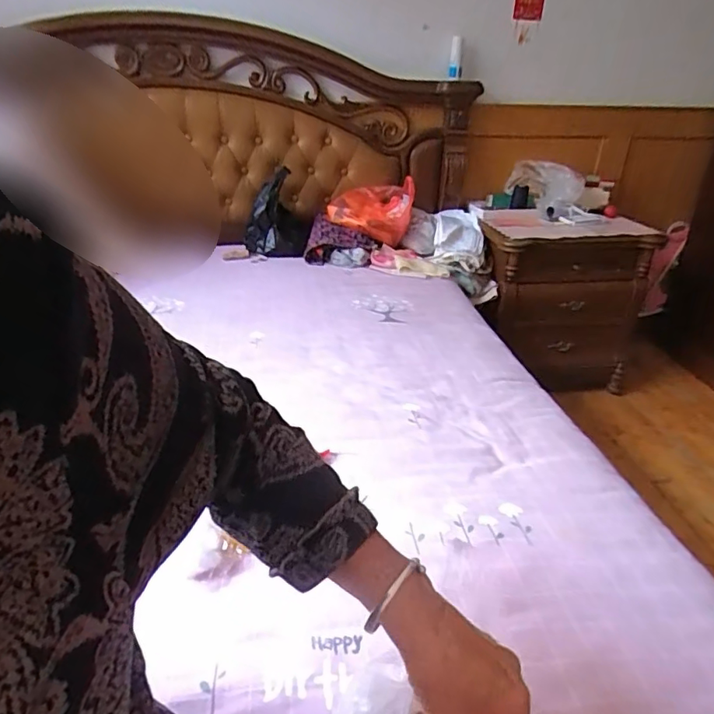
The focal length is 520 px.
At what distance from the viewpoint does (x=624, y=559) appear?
65.1 centimetres

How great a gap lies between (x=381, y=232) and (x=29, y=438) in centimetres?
134.0

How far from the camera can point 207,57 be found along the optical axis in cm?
141.5

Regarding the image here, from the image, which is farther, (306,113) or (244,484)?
(306,113)

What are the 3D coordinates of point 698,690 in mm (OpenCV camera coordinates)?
(330, 321, 503)

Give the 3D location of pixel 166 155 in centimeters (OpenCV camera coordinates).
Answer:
(-56.3, -59.8, 154.5)

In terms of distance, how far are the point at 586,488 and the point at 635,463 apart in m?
0.788

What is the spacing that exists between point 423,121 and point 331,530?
1.392 meters

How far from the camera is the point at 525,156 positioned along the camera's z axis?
5.339ft

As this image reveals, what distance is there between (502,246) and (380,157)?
1.457ft

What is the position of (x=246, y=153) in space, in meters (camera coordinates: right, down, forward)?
(-0.322, -0.590, 1.514)

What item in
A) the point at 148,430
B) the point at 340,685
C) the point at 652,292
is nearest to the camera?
the point at 148,430

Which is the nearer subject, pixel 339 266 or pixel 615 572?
pixel 615 572

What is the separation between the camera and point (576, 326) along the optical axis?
1.565 m

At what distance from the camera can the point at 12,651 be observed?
0.616 feet

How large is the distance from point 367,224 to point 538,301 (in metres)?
0.538

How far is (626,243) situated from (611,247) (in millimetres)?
40

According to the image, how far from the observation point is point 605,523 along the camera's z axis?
70.6 cm

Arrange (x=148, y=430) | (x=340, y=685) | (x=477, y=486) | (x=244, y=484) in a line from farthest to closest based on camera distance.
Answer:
(x=477, y=486) > (x=340, y=685) > (x=244, y=484) > (x=148, y=430)

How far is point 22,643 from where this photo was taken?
0.192 m

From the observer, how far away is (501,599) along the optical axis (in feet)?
1.925

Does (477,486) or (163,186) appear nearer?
(477,486)

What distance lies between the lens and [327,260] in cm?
148.2
